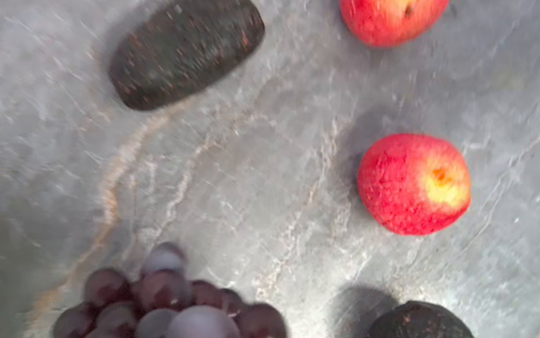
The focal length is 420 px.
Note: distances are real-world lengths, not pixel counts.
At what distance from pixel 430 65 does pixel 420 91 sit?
18 mm

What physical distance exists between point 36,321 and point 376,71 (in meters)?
0.25

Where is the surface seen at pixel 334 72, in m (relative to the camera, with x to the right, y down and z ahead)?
(0.037, -0.056, 0.278)

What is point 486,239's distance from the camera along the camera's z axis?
287 millimetres

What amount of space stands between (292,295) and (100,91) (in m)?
0.16

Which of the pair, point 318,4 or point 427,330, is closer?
point 427,330

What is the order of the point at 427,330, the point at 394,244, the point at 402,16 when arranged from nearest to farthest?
1. the point at 427,330
2. the point at 402,16
3. the point at 394,244

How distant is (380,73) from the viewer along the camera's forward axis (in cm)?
28.6

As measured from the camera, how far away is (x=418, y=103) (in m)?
0.29

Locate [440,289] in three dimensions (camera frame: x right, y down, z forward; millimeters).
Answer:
(96, 67, 275)

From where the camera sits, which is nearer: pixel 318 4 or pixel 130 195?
pixel 130 195

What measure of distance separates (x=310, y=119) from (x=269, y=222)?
65 millimetres

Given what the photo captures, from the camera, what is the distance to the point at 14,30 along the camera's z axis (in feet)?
0.76

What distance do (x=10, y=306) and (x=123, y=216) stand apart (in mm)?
79

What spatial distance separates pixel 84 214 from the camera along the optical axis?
22.6 centimetres

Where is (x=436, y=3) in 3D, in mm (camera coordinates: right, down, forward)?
(85, -83, 252)

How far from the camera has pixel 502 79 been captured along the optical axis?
30.6 cm

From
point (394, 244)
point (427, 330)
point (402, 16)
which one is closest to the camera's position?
point (427, 330)

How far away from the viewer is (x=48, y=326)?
0.21 metres

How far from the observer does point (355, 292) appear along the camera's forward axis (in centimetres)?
26.1

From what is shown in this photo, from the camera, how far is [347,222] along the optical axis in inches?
10.48

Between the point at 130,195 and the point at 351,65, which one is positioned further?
the point at 351,65

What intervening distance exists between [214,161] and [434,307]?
0.13 m
